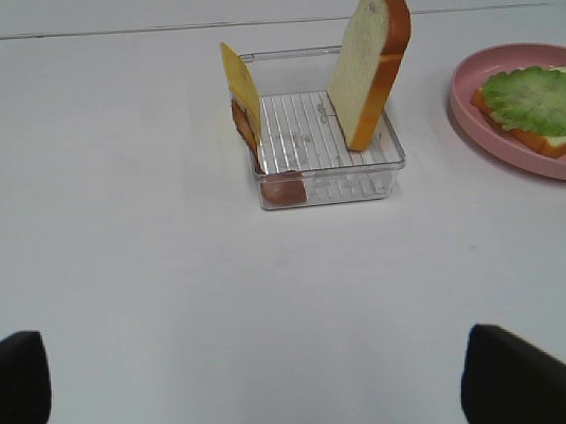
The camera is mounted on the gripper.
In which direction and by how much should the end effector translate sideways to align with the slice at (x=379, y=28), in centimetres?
It's 11.4 cm to the right.
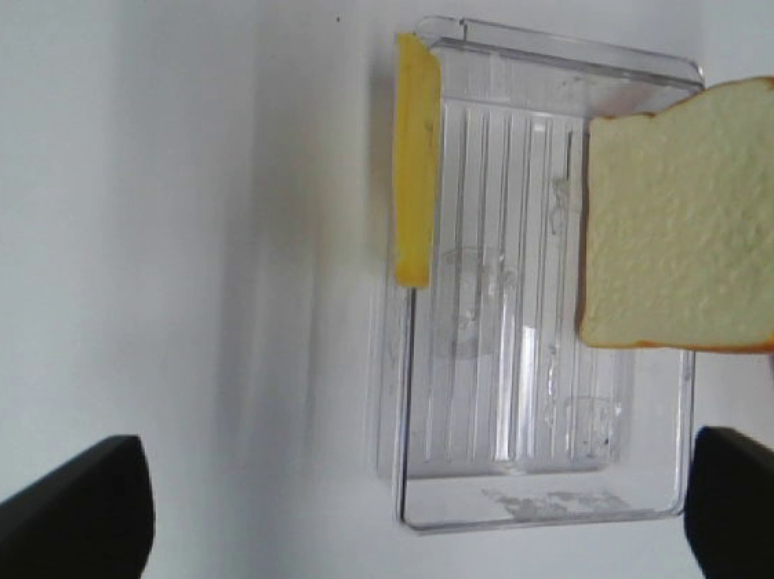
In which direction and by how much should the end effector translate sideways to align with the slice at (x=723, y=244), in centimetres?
It's 11.8 cm to the right.
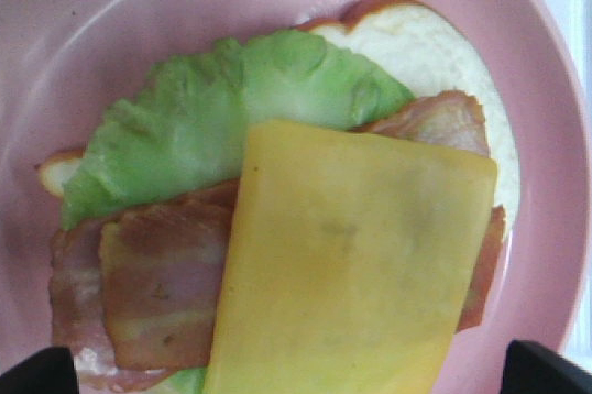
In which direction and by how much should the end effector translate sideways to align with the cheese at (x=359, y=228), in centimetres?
It's 2.0 cm to the right.
